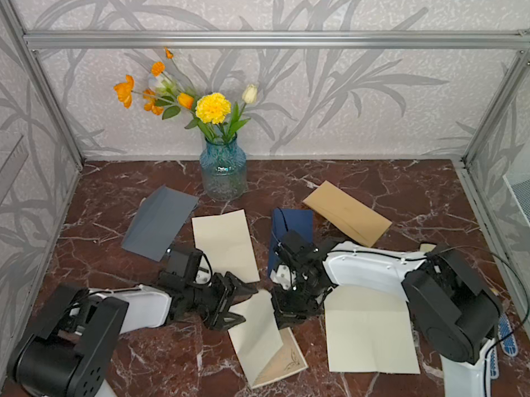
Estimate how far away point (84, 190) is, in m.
1.163
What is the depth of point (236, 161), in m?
1.063
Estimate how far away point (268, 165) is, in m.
1.229
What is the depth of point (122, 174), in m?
1.201
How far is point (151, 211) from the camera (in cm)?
110.7
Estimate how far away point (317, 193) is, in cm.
115.4
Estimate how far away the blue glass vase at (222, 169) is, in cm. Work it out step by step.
Edges: (198, 169), (247, 169)
Actual span ≈ 12.6 cm
Span in pixels = 247 − 198 = 49 px
Focal length ≈ 410 px
Depth = focal length × actual span / span in pixels = 410 × 12.6 / 49 = 105.4 cm
